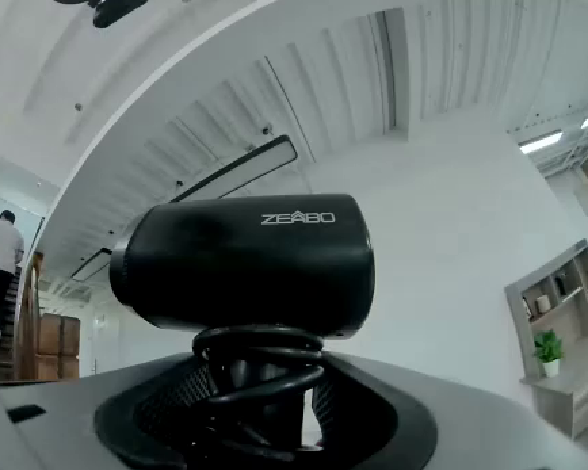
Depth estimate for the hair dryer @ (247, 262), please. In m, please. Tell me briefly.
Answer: Approximately 0.08 meters.
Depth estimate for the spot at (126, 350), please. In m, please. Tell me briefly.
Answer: Approximately 1.87 meters.
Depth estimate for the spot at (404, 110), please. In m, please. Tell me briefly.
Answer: Approximately 1.45 meters.
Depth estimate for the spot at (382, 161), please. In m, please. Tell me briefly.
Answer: Approximately 1.67 meters.
